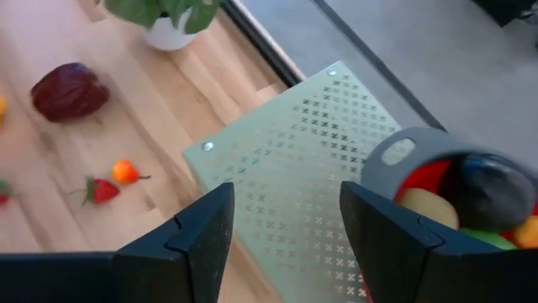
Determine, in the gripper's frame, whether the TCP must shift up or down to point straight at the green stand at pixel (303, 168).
down
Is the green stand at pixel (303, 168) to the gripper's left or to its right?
right
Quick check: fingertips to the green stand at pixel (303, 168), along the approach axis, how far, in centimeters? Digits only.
15.3
